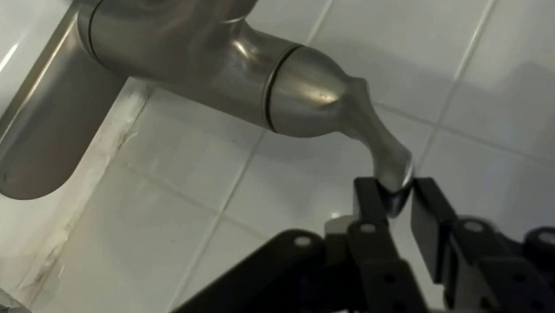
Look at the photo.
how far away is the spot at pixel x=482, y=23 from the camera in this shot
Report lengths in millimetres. From the lens, the spot at pixel x=482, y=23 is about 290 millimetres away.
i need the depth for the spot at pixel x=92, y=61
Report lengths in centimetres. The distance from the camera to the spot at pixel x=92, y=61 is 32.1 centimetres.
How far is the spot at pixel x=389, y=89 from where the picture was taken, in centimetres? Along the camera's viewing axis, the spot at pixel x=389, y=89 is 30.3 centimetres out.
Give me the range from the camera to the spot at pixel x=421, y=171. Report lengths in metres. The spot at pixel x=421, y=171 appears at a camera distance of 0.281 metres.
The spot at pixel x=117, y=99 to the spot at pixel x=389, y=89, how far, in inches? From the spot at pixel x=117, y=99 to the spot at pixel x=389, y=89 it is 8.0 inches.
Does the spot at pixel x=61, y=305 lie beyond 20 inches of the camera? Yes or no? No
